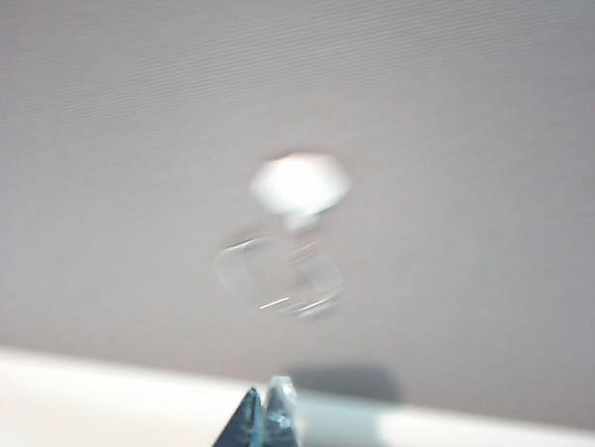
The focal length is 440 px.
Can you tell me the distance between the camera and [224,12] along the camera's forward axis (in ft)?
0.427

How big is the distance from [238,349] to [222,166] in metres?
0.163

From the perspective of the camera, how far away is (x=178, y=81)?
0.149 metres

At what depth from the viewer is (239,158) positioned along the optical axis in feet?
0.565

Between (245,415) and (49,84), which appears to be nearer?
(245,415)

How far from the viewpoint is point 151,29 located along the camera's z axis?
0.137 meters

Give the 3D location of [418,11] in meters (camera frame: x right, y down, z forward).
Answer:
(0.034, -0.059, 0.124)

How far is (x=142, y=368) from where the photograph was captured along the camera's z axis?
343 millimetres

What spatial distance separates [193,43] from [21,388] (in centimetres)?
35.8

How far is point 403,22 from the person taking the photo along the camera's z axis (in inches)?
4.98

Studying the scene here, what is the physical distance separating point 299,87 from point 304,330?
0.164 meters

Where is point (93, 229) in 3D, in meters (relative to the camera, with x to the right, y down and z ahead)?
(-0.099, 0.003, 0.217)

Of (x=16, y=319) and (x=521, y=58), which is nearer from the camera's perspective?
(x=521, y=58)

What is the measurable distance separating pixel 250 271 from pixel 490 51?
0.489ft

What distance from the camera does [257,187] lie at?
0.602ft

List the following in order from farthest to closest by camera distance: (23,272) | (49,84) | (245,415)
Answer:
(23,272) → (49,84) → (245,415)

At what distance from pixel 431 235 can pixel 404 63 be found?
0.082m

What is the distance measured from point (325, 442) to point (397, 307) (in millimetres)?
176

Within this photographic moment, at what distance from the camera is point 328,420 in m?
0.364

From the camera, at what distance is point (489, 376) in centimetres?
28.3

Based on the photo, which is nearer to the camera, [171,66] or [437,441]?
[171,66]

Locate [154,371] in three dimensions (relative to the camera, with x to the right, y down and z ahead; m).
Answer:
(-0.110, 0.114, 0.347)

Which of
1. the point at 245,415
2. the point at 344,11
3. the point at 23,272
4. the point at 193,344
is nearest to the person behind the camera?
the point at 245,415
